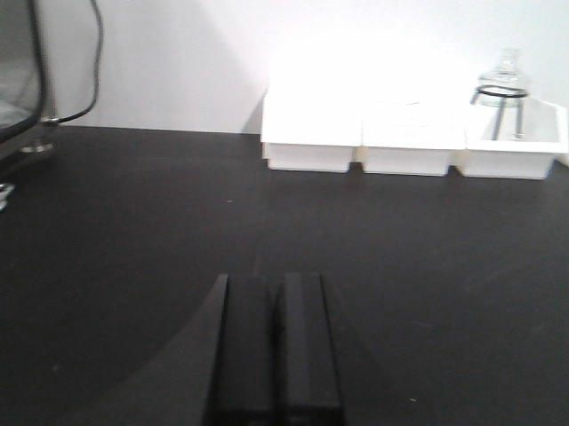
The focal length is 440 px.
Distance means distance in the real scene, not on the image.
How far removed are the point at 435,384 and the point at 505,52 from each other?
0.587 metres

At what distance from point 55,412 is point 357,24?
0.752m

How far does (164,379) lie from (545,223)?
614 millimetres

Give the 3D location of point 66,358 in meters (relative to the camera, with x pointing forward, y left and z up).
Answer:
(0.335, 0.156, -0.124)

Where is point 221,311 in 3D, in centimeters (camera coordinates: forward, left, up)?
(9.8, 1.1, -2.6)

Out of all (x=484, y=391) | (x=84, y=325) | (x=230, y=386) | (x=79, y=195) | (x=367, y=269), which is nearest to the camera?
(x=230, y=386)

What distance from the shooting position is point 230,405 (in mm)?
75

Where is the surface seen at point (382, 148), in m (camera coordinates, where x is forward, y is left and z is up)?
(0.685, -0.170, 0.071)

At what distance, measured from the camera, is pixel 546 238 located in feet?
1.742

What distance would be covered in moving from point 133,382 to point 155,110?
34.34 inches

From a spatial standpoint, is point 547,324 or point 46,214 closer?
point 547,324

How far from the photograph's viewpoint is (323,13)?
804 mm

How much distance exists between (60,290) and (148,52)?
56.7 centimetres

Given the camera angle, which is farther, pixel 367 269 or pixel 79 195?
pixel 79 195

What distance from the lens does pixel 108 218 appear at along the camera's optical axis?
54.2 centimetres

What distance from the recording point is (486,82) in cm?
71.8

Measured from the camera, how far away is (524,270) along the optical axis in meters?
0.464

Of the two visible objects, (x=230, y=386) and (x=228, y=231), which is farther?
(x=228, y=231)

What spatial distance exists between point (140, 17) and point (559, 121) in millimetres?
732

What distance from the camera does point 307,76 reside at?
2.810ft

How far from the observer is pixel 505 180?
697mm

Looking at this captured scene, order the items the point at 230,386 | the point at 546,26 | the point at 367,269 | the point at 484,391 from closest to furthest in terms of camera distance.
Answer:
the point at 230,386 → the point at 484,391 → the point at 367,269 → the point at 546,26

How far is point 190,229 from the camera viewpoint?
20.63 inches
